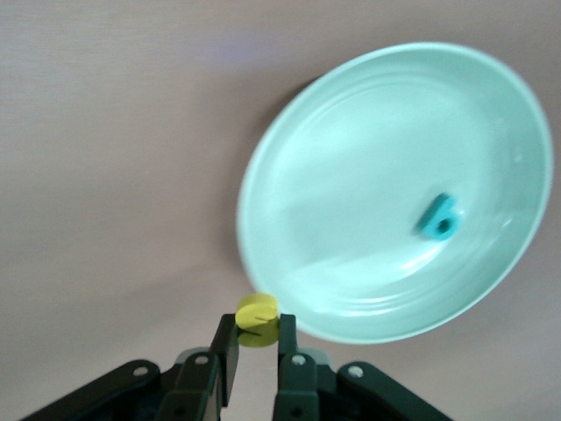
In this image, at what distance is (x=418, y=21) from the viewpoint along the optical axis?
0.619 feet

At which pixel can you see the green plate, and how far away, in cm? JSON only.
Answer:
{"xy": [367, 175], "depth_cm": 21.7}

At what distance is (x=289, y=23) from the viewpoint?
181 mm

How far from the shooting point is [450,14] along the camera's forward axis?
0.189 meters

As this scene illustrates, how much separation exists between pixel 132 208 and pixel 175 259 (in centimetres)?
4.4

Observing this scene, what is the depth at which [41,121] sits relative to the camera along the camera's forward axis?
186mm

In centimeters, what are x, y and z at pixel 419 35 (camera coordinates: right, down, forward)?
(7.8, -10.1, 19.2)

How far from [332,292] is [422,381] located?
154mm

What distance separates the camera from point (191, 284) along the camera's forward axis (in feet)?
0.787

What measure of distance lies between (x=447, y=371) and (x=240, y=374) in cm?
19.1

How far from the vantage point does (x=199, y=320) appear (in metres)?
0.254

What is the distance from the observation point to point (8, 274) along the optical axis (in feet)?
0.719

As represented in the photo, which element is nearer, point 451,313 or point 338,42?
point 338,42

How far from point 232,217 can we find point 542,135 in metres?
0.194

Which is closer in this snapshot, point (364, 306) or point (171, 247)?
point (171, 247)

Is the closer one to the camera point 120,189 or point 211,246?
point 120,189

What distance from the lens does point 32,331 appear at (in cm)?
23.9

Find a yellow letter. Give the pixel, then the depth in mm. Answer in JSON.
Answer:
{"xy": [257, 320], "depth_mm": 145}

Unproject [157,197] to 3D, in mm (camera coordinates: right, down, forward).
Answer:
(-78, -9, 211)
